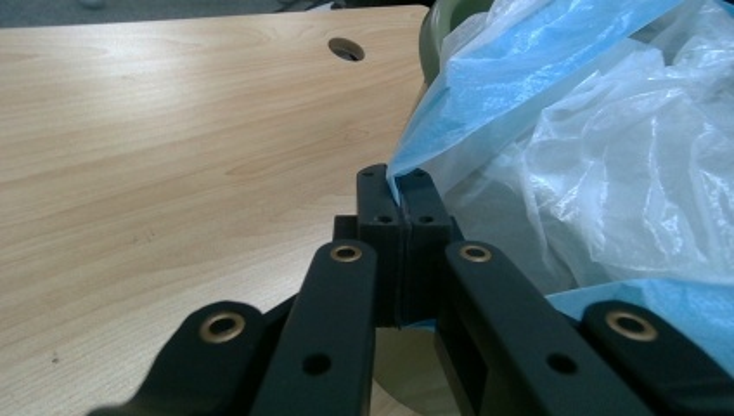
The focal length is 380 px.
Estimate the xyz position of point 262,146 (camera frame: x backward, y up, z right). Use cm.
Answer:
(-33.6, 5.4, -9.2)

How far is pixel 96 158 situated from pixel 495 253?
303 mm

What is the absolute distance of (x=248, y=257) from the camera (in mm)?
271

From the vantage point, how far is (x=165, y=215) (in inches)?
10.55

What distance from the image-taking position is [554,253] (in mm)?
108

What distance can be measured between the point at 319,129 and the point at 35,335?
263mm

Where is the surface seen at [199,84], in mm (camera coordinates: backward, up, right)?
(-356, 117, -157)

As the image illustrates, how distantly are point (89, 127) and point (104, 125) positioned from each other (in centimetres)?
1.0

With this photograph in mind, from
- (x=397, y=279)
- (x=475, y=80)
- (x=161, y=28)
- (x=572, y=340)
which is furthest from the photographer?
(x=161, y=28)

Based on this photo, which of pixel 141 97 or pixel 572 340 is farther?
pixel 141 97

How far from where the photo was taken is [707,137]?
0.364 ft

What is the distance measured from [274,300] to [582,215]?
0.682 feet

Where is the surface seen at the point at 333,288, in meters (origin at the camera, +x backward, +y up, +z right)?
(-0.068, -0.015, -0.006)

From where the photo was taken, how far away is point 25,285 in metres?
0.215

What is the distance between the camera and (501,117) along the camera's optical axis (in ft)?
0.360

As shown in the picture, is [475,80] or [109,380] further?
[109,380]

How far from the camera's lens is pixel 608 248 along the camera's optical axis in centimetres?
10.0

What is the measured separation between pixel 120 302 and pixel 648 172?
0.882 feet

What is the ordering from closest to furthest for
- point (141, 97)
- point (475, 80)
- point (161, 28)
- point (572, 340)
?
point (572, 340)
point (475, 80)
point (141, 97)
point (161, 28)

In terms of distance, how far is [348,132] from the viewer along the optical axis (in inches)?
15.25

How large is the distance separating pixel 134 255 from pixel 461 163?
228mm

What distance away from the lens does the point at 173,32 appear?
1.269ft
